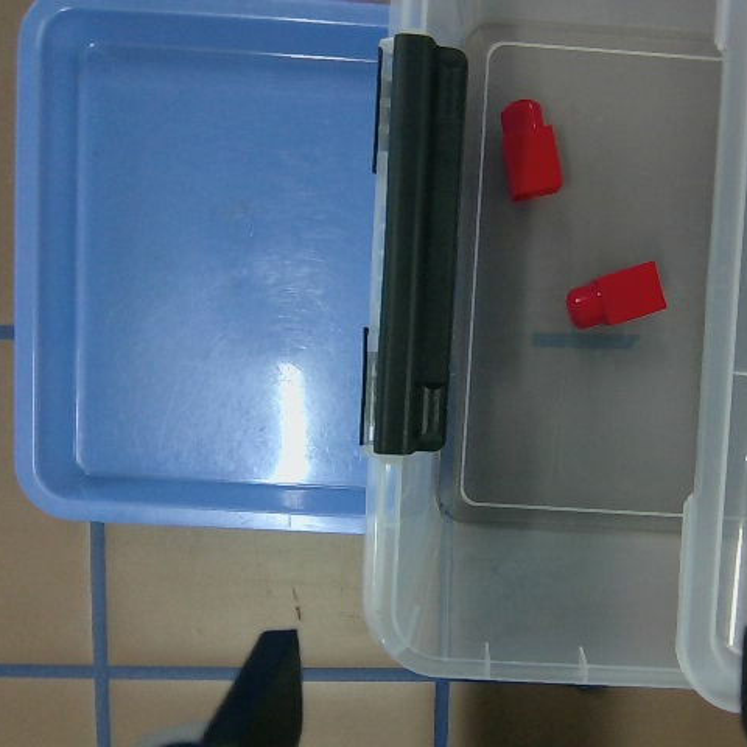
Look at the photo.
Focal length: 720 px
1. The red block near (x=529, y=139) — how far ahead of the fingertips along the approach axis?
approx. 30.1 cm
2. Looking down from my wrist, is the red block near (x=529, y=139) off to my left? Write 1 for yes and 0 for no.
0
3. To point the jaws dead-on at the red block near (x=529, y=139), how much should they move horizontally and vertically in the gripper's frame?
right by 2.5 cm, up by 17.3 cm
